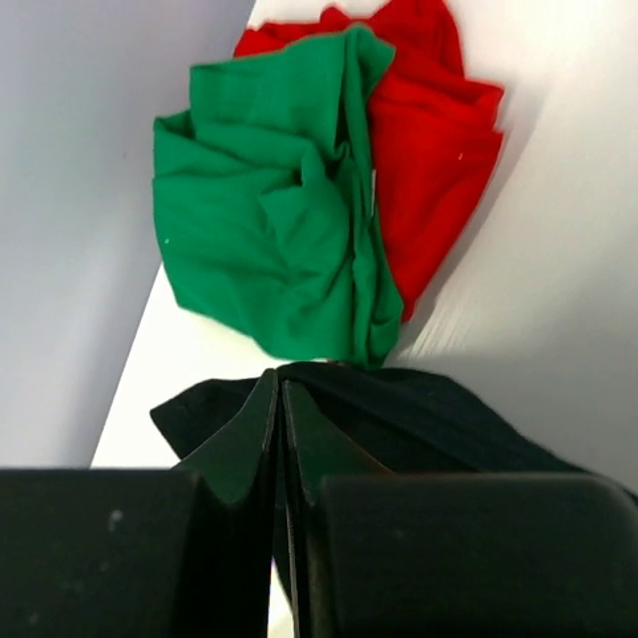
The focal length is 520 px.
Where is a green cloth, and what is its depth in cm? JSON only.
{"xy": [295, 140], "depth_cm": 33.3}
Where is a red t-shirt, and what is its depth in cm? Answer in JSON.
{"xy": [431, 116], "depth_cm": 30.5}
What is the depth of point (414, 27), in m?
0.343
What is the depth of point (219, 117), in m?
0.396
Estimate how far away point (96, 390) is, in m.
0.583
